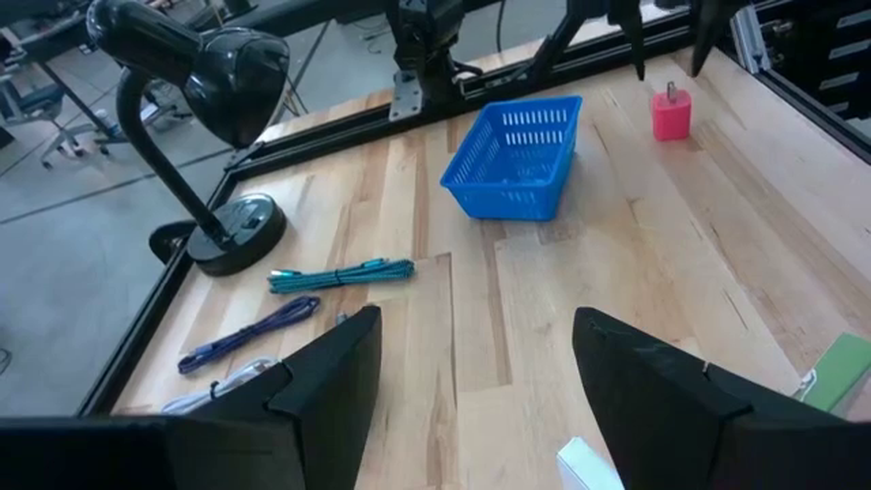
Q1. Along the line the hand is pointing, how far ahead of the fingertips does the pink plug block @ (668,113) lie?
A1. 0.361 meters along the approach axis.

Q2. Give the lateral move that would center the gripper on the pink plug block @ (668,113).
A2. Close to 0.217 meters right.

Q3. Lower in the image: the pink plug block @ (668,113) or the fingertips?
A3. The fingertips are lower in the image.

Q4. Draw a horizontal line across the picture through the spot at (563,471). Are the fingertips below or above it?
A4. In the picture, the fingertips are above the spot at (563,471).

